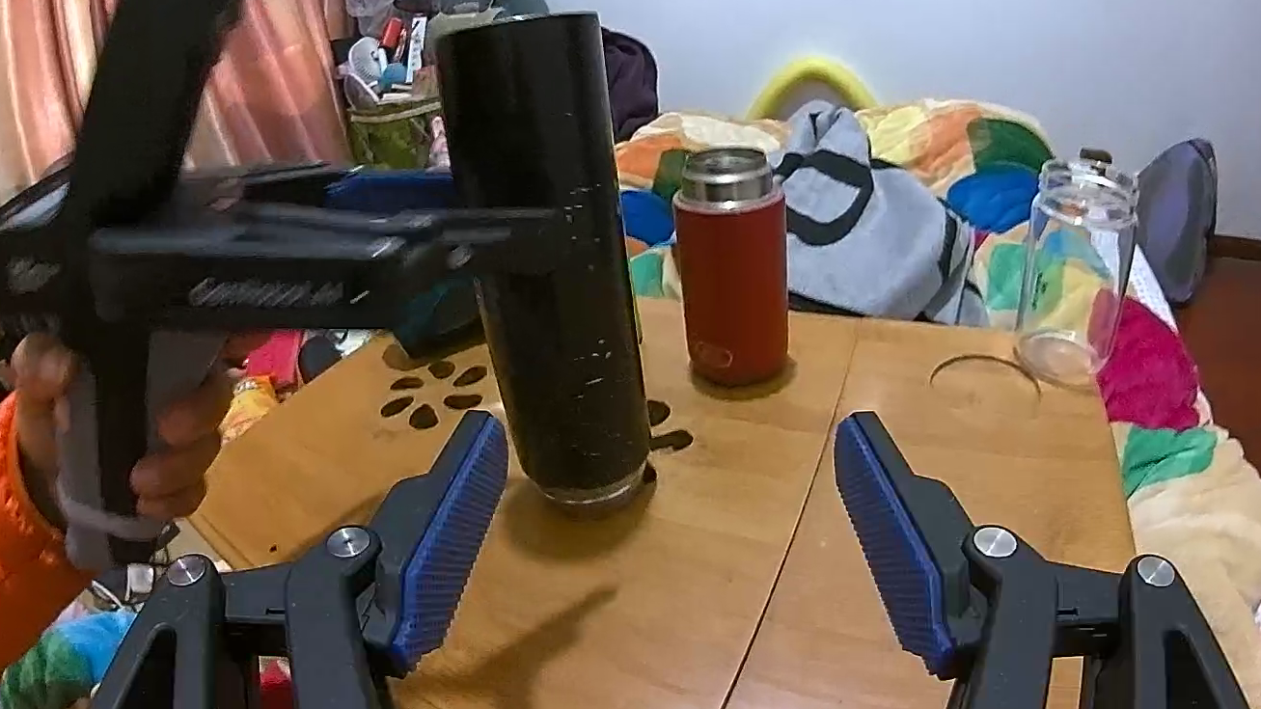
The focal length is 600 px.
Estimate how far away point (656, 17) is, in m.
1.784
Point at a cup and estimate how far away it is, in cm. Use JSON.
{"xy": [569, 342], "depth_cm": 21.8}
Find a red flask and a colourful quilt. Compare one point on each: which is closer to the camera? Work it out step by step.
Red flask: pixel (732, 267), depth ≈ 30.6 cm
Colourful quilt: pixel (949, 174), depth ≈ 81.5 cm
Comparison: 30.6 < 81.5
Closer to the camera: red flask
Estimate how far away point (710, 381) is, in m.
0.344
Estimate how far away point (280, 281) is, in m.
0.105
